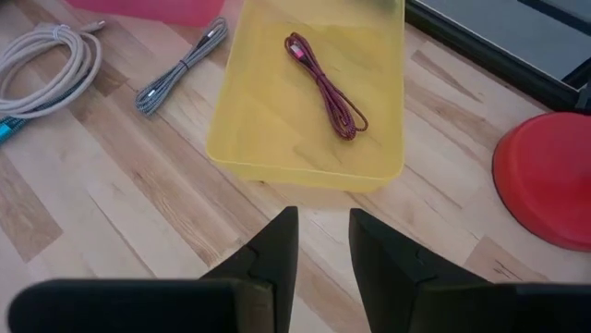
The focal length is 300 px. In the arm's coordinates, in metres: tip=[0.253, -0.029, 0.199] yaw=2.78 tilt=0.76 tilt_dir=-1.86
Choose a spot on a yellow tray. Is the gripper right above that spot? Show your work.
Yellow tray: pixel (273, 141)
Spot straight below the gripper: (320, 269)
Offset right in the image ≈ -0.052 m
Offset up in the image ≈ 0.143 m
Image right, in the arm's axes = (cos(yaw), sin(yaw)) = (cos(2.78), sin(2.78)) = (-0.935, 0.354)
Image up, in the arm's axes = (-sin(yaw), cos(yaw)) = (-0.354, -0.935)
Move = offset right * image right + offset up * image up = -0.052 * (-0.935, 0.354) + 0.143 * (-0.354, -0.935) = (-0.002, -0.152) m
New position = tip + move = (0.253, -0.029) + (-0.002, -0.152) = (0.251, -0.181) m
Length of the move = sqrt((-0.002)^2 + (-0.152)^2) = 0.152 m
Lined up (within 0.02 m)? 0.152 >= 0.02, so no
